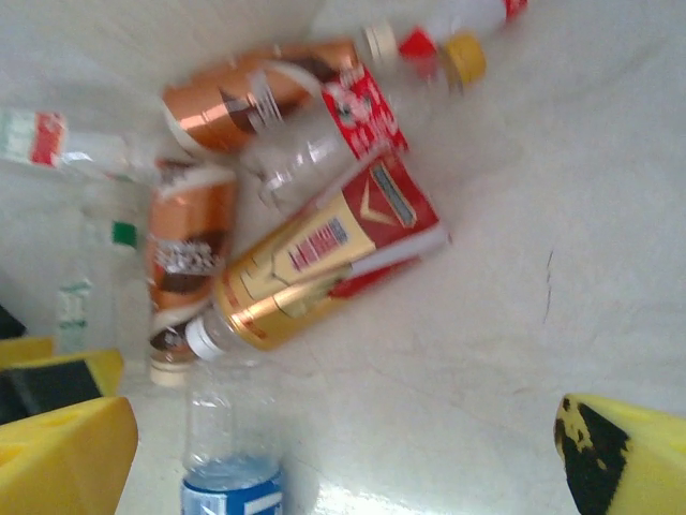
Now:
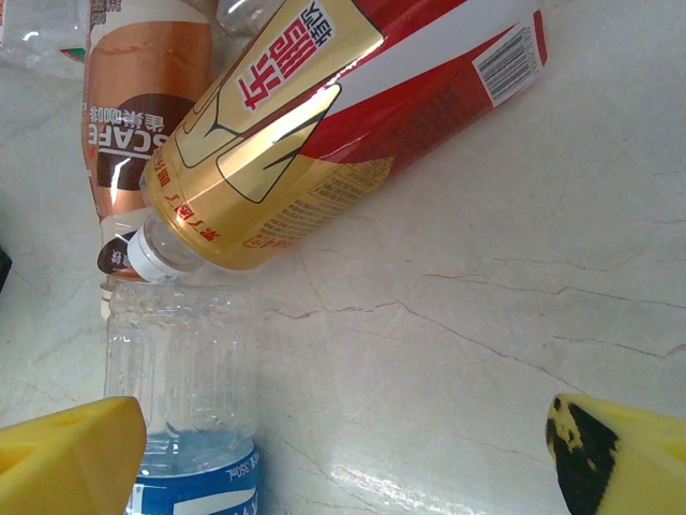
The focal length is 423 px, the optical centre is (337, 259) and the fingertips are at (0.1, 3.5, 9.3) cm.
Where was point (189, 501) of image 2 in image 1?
[251, 502]
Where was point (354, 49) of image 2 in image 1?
[360, 251]
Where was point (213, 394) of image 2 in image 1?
[255, 434]
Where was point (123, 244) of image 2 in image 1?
[174, 330]
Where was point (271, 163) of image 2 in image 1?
[309, 301]
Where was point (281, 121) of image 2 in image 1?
[316, 281]
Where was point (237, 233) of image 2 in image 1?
[278, 334]
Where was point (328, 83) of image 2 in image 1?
[345, 264]
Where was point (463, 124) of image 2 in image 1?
[408, 269]
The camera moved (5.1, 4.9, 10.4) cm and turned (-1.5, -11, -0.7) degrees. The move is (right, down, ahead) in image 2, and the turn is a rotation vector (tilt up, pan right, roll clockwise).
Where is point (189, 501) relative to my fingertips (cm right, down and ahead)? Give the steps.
In image 1: (251, 502)
Lens distortion: small
With the camera's turn undone = (251, 502) rotated by (1.5, 11, 0.7) degrees = (331, 482)
Disparity in x = 331 - 189 = 142 px
Pixels from centre = 331 - 337 = -6 px
Depth = (focal length * move right - pixels from centre * move ahead) / disparity = (423 * 5.1 - (-6) * 10.4) / 142 = (2157.3 - (-62.4)) / 142 = 2219.7 / 142 = 15.6 cm
Right of the camera = (x - centre x) * depth / focal length = (189 - 337) * 15.6 / 423 = -5.5 cm
Down from the camera = (y - centre y) * depth / focal length = (501 - 259) * 15.6 / 423 = 8.9 cm
Offset = (right, down, depth) - fingertips = (-5.5, 8.9, 15.6) - (0.1, 3.5, 9.3) = (-5.6, 5.4, 6.3) cm
Between the fingers? no
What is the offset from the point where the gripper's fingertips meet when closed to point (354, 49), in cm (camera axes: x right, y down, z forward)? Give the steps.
In image 1: (360, 251)
Lens distortion: small
With the camera's turn undone = (360, 251) rotated by (1.5, 11, 0.7) degrees = (444, 240)
Disparity in y = 240 - 49 = 191 px
Pixels from centre = 240 - 259 = -19 px
Depth = (focal length * move down - pixels from centre * move ahead) / disparity = (423 * 4.9 - (-19) * 10.4) / 191 = (2072.7 - (-197.6)) / 191 = 2270.3 / 191 = 11.9 cm
Right of the camera = (x - centre x) * depth / focal length = (354 - 337) * 11.9 / 423 = 0.5 cm
Down from the camera = (y - centre y) * depth / focal length = (49 - 259) * 11.9 / 423 = -5.9 cm
Offset = (right, down, depth) - fingertips = (0.5, -5.9, 11.9) - (0.1, 3.5, 9.3) = (0.4, -9.4, 2.6) cm
Between the fingers? no
